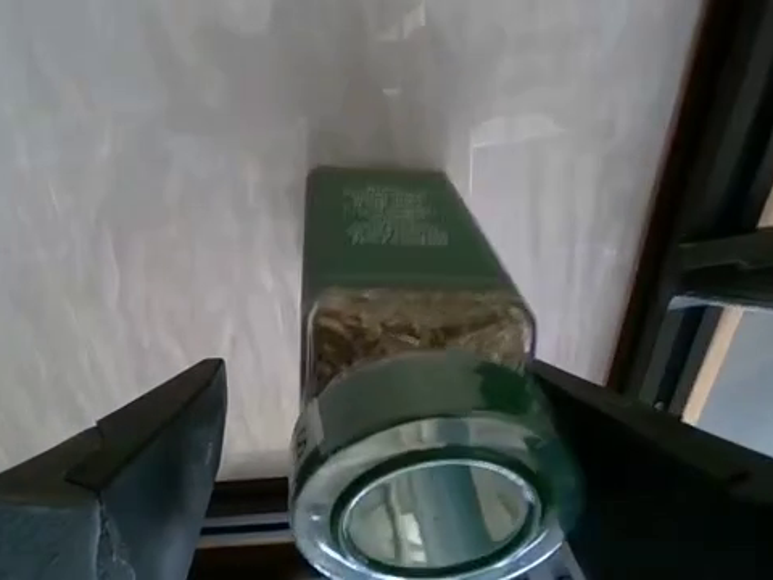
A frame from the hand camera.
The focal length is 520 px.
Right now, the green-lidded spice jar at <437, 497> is 0.041m from the gripper tips.
